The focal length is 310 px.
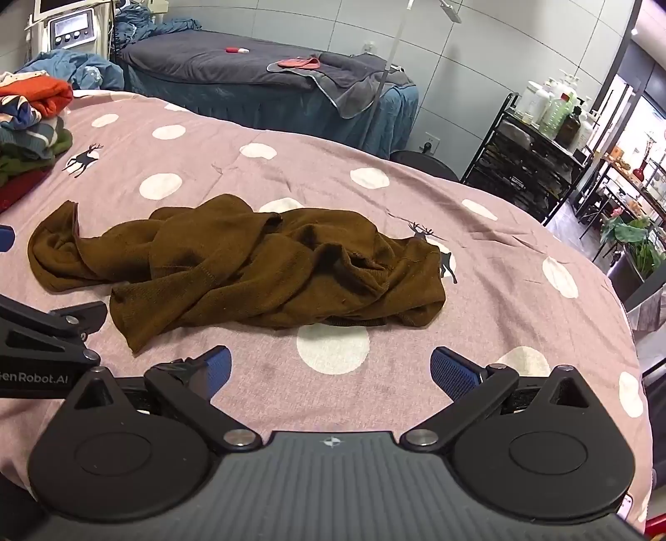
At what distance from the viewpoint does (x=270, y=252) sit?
275mm

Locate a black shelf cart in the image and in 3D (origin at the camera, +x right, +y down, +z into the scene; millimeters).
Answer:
[537, 167], at (654, -331, 791)

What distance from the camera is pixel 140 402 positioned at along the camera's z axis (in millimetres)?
72

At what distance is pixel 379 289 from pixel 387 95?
834 millimetres

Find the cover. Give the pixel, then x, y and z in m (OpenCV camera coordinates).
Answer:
[500, 258], at (0.222, -0.016, 0.368)

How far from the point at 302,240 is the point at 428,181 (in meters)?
0.28

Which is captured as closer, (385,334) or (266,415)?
(266,415)

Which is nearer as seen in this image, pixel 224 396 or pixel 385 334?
pixel 224 396

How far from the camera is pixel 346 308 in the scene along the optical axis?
0.850 feet

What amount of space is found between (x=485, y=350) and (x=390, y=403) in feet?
0.40

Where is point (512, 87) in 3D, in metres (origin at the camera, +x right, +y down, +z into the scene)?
(0.789, -0.804, 1.015)

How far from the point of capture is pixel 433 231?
1.329 ft

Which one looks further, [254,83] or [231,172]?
[254,83]

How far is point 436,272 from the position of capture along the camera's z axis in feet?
1.00

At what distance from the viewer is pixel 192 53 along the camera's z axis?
3.061 feet

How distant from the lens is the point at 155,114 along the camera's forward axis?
0.51 metres

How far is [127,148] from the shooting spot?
16.32 inches

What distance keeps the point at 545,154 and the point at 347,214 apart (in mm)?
825

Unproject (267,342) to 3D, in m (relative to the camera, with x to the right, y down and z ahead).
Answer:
(-0.056, 0.061, 0.258)
